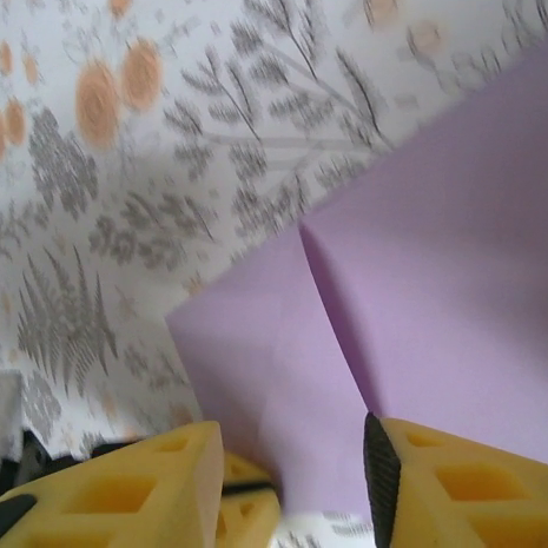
Input: Give me the side offset to the lavender paper plane at pixel (x=474, y=289), measured from the fingertips.
Output: Right by 1.9 inches.
Input: Report the lavender paper plane at pixel (x=474, y=289)'s offset above or below the gripper's aim line in the gripper frame.
Output: Up by 0.6 inches.
Input: how far ahead along the gripper direction is the lavender paper plane at pixel (x=474, y=289)
Output: 1.5 inches.
